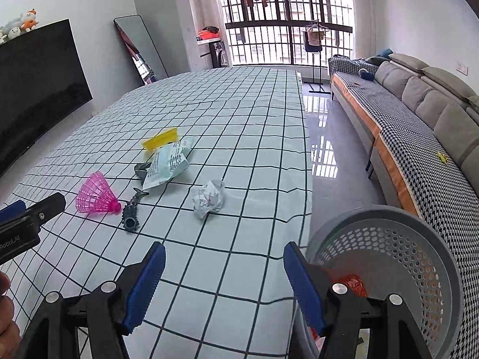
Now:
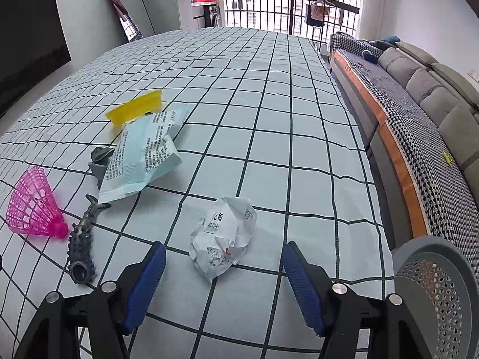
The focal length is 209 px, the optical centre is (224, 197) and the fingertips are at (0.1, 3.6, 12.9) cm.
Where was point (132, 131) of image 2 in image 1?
[161, 151]
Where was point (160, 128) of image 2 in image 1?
[177, 149]
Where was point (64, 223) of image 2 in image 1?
[119, 203]
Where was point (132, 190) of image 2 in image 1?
[162, 180]
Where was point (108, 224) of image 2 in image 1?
[147, 202]
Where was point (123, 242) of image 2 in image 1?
[157, 209]
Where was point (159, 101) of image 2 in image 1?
[176, 135]
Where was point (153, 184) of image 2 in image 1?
[174, 180]
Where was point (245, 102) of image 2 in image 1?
[232, 132]
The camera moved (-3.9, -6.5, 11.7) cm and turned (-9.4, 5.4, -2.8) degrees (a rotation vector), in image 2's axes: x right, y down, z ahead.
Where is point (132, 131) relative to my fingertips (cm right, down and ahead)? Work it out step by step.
In image 1: (161, 151)
Lens distortion: too large to triangulate
Depth ≈ 15.4 cm
Right of the camera ≈ -7.6 cm
Down from the camera ≈ -5.5 cm
From the fingertips = (right, down, depth) - fingertips = (-7.6, -5.5, 15.4) - (0.1, 3.6, 12.9) = (-7.7, -9.1, 2.5) cm
If I closed now, would that point be between the fingertips? no
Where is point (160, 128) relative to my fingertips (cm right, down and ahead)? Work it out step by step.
In image 1: (177, 149)
Lens distortion: too large to triangulate
Depth ≈ 15.8 cm
Right of the camera ≈ -5.2 cm
Down from the camera ≈ -5.7 cm
From the fingertips = (right, down, depth) - fingertips = (-5.2, -5.7, 15.8) - (0.1, 3.6, 12.9) = (-5.3, -9.3, 2.9) cm
If I closed now, would that point be between the fingertips? no
